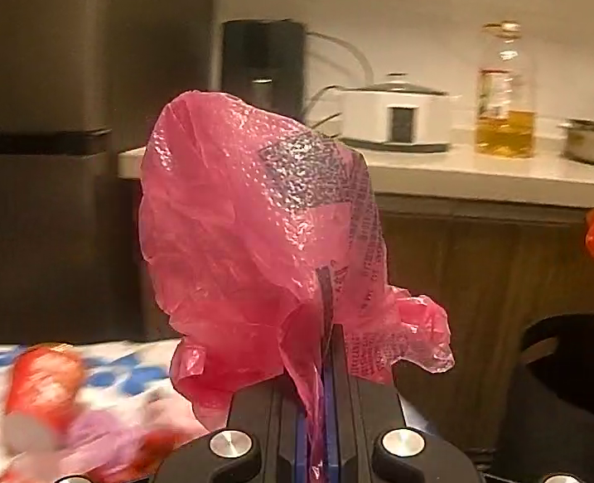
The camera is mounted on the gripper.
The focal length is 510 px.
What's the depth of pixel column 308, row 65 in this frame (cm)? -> around 139.9 cm
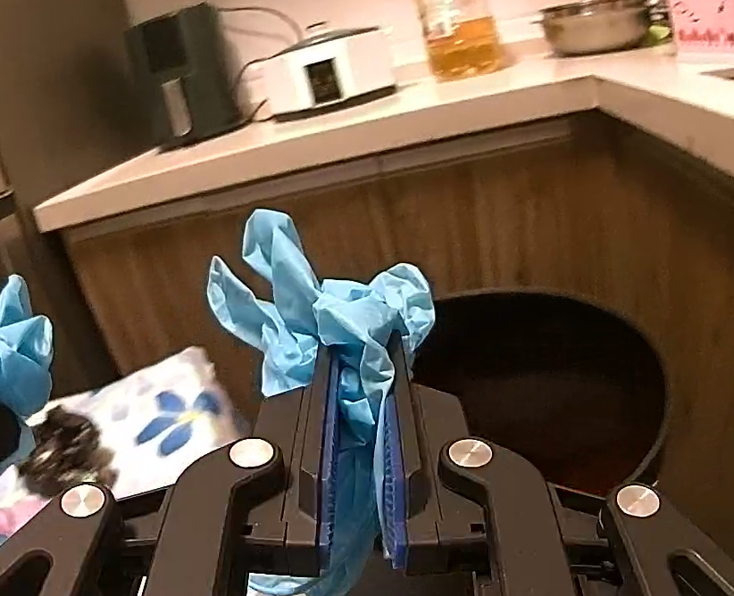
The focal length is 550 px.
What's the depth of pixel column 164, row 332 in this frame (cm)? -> around 97.8 cm
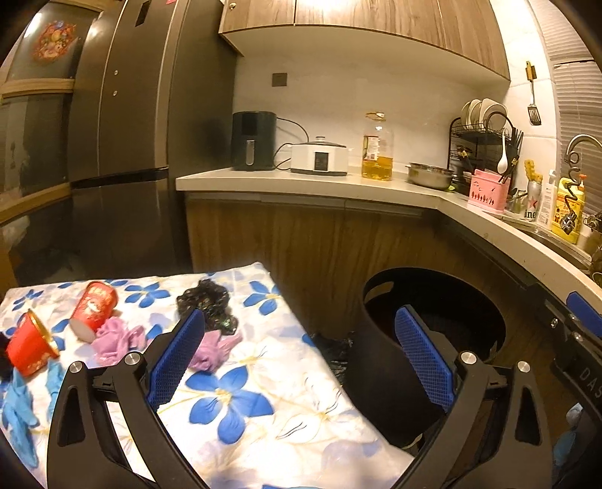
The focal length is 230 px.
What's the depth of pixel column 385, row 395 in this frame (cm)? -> around 22.6 cm
